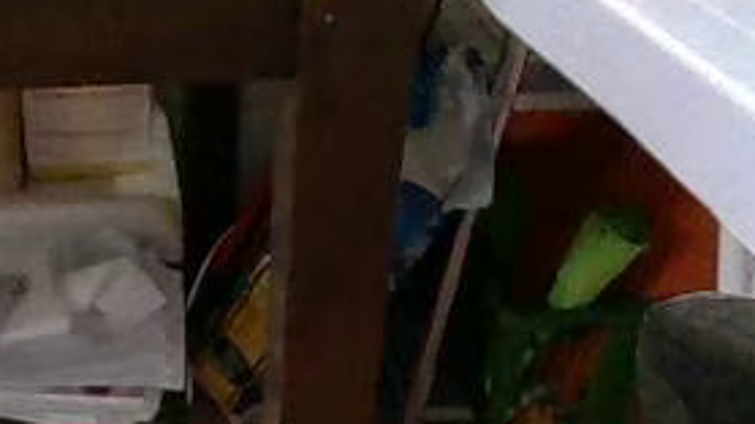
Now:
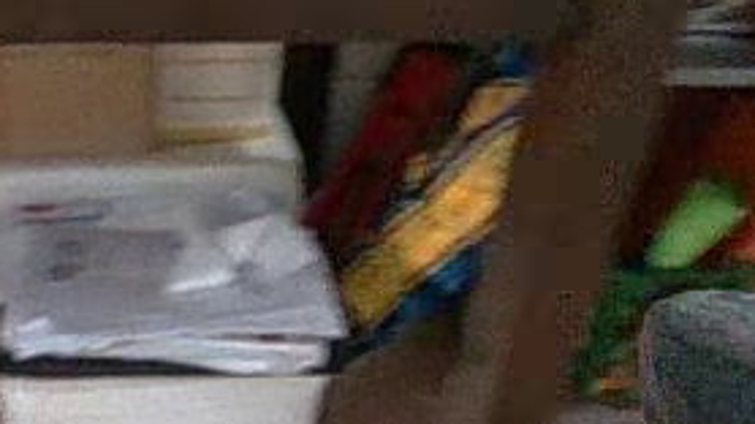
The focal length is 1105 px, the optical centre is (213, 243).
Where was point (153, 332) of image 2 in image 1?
out of view
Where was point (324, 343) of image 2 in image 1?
[156, 396]
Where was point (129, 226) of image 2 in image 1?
out of view
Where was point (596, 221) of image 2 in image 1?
[355, 274]
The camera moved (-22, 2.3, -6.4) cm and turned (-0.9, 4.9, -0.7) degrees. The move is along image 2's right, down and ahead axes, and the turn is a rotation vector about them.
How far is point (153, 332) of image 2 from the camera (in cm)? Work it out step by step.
Same point in image 1: out of view, so can't triangulate
Estimated depth ≈ 94.3 cm
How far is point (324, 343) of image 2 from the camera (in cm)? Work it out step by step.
Same point in image 1: (156, 396)
Lens distortion: small
With the camera's turn undone = (156, 396) rotated by (0.9, -4.9, 0.7) degrees = (59, 378)
Shift in x = 59 - 324 = -265 px
Pixels from centre = 59 - 213 = -154 px
Depth = (focal length × move right - pixels from centre × move ahead) / shift = (1105 × (-22) - (-154) × (-6.4)) / (-265) = (-24310 - 985.6) / (-265) = -25295.6 / (-265) = 95.5 cm
